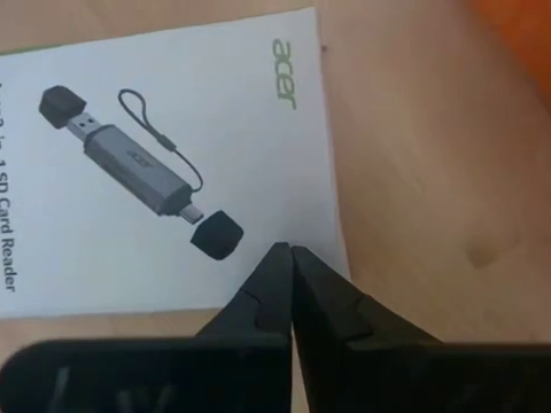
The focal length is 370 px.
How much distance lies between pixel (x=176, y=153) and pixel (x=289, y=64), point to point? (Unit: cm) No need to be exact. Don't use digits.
four centimetres
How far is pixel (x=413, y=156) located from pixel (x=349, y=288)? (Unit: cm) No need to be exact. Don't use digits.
four centimetres
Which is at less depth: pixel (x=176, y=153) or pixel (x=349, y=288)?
pixel (x=349, y=288)
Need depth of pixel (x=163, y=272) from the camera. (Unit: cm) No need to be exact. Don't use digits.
ten centimetres
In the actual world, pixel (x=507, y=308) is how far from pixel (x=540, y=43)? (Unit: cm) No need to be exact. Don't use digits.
six centimetres
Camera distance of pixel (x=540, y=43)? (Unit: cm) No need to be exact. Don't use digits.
nine centimetres
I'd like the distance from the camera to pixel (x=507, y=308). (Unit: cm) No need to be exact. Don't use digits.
ten centimetres
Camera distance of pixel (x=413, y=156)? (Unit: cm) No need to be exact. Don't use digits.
ten centimetres
